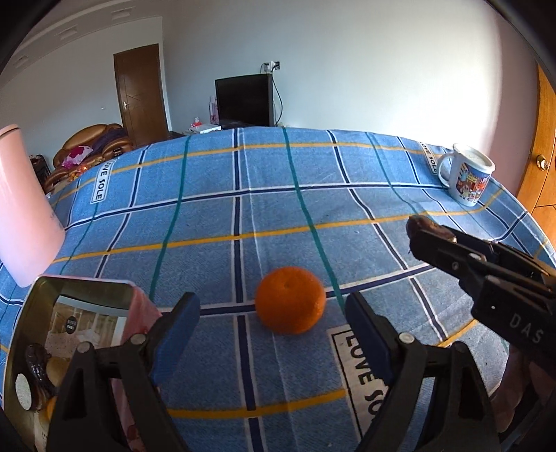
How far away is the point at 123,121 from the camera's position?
2715 millimetres

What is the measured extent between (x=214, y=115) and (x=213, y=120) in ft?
0.21

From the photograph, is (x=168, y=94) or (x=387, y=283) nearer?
(x=387, y=283)

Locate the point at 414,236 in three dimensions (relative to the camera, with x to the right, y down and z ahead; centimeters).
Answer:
(9.0, -0.1, 11.2)

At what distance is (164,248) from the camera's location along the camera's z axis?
197mm

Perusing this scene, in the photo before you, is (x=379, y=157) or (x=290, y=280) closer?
(x=290, y=280)

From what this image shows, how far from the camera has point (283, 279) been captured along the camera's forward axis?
5.19 inches

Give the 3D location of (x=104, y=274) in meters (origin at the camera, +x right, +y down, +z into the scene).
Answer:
(-0.174, 0.038, 0.168)

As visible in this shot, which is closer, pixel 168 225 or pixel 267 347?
pixel 267 347

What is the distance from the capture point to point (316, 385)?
10.7 cm

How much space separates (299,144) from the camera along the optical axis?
29.9cm

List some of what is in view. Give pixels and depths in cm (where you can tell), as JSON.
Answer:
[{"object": "chestnut", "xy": [422, 225], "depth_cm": 11.4}, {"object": "orange", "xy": [289, 306], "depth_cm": 11.9}, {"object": "open pink tin", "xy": [79, 289]}]

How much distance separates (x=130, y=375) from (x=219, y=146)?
30.3cm

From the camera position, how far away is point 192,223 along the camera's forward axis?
22.8 cm

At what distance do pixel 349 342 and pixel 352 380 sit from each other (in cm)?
2.8

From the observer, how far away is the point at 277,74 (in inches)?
48.93

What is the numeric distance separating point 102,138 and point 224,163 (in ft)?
11.02

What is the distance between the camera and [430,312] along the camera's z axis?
0.14 metres
